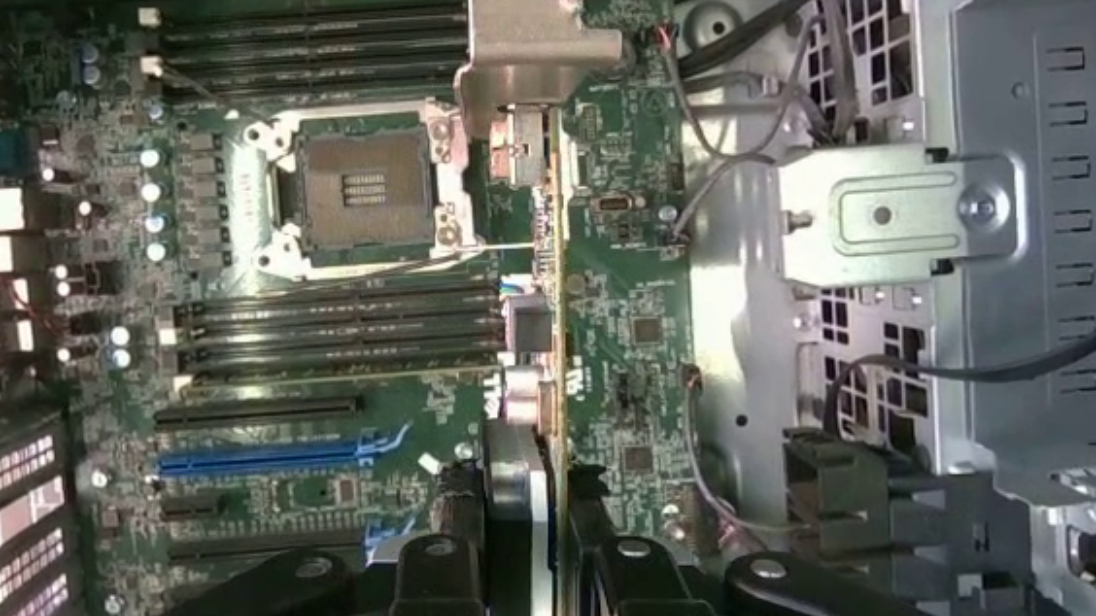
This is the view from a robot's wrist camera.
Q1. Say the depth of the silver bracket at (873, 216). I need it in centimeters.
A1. ~26.6 cm

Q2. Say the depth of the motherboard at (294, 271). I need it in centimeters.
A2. ~34.0 cm

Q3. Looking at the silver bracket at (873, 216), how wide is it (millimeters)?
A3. ~47 mm

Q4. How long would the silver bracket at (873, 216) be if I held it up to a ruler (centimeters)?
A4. ~8.4 cm

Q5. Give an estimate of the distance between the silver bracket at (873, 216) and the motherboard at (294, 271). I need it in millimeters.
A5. ~233 mm

